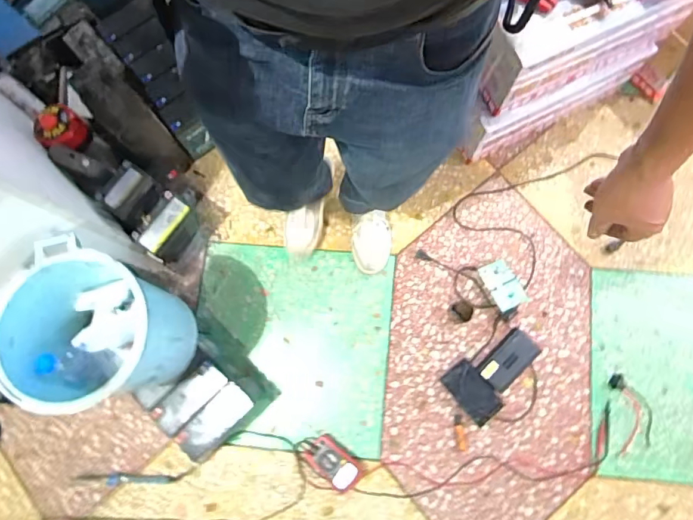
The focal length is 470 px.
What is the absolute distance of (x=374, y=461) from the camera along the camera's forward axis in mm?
1165

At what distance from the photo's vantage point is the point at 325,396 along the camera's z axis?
1.19 meters

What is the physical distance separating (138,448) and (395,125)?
1.08m

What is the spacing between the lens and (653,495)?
1.13 metres

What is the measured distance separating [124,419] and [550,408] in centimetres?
109.5

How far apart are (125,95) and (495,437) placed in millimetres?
1194

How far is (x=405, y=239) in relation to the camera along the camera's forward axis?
125.7 centimetres

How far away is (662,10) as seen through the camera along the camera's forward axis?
3.117 ft

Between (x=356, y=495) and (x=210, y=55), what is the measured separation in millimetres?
1043

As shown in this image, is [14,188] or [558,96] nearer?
[14,188]

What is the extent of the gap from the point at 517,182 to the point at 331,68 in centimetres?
93.9

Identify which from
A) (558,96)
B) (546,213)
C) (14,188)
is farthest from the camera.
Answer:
(546,213)

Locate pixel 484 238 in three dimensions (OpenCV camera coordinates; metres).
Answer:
(0.369, -0.058, 1.250)

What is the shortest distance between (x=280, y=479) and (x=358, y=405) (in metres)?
0.27

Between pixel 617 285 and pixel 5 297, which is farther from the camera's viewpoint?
pixel 617 285

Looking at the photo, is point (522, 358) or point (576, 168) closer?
point (522, 358)

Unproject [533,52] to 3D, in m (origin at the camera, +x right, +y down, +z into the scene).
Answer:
(0.364, -0.403, 0.910)

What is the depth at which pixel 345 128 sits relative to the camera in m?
0.56

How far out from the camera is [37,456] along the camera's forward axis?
4.023 ft

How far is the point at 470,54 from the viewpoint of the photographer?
0.47 m

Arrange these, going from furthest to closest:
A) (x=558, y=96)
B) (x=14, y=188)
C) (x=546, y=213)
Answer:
(x=546, y=213) > (x=558, y=96) > (x=14, y=188)

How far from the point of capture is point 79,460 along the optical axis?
121.8 cm

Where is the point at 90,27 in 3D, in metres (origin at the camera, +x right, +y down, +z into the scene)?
(-0.680, -0.616, 1.241)
